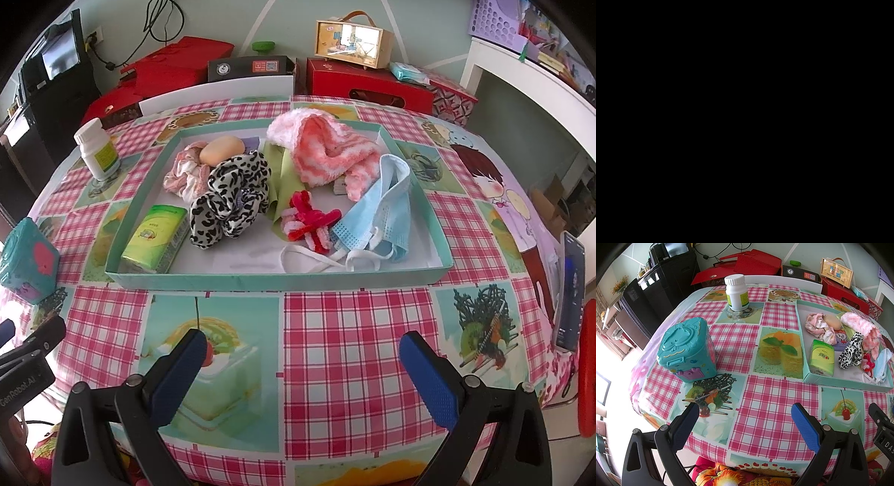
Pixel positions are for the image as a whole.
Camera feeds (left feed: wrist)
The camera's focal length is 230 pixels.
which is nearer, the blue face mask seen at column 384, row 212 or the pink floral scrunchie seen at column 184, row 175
blue face mask
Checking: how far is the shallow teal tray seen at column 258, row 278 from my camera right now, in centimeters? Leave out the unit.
15.4
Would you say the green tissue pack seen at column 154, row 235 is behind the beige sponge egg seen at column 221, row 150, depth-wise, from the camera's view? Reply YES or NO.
NO
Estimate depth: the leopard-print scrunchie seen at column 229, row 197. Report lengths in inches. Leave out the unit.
6.4
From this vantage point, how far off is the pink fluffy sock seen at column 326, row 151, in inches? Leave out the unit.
7.9
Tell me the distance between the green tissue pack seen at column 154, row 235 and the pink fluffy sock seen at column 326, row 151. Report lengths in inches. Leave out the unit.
6.7
